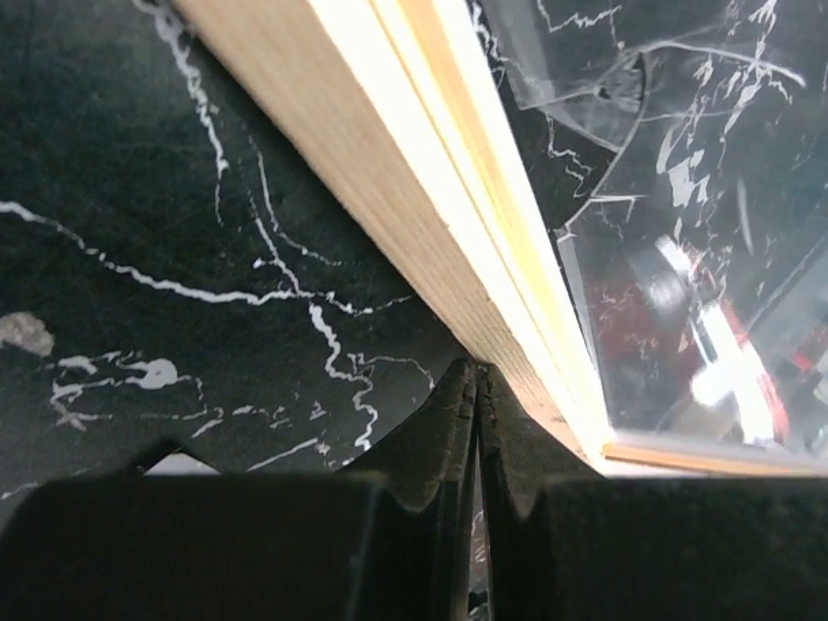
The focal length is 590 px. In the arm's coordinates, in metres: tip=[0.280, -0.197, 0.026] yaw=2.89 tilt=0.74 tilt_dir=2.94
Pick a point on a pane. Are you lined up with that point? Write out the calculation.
Pane: at (798, 151)
Where the gripper would land if it went straight down: (447, 344)
Gap right in the picture ≈ 0.136 m
Gap up in the picture ≈ 0.009 m
Picture right, in the arm's axes = (cos(yaw), sin(yaw)) = (cos(2.89), sin(2.89)) = (-0.969, 0.249)
Picture up, in the arm's axes = (-sin(yaw), cos(yaw)) = (-0.249, -0.969)
Move = gap right × picture right + gap up × picture up = 0.136 × (-0.969, 0.249) + 0.009 × (-0.249, -0.969) = (-0.134, 0.025) m
Target = tip + move = (0.280, -0.197) + (-0.134, 0.025) = (0.146, -0.172) m
Length of the move = √((-0.134)² + 0.025²) = 0.136 m
Lined up (within 0.02 m)? 0.136 ≥ 0.02, so no
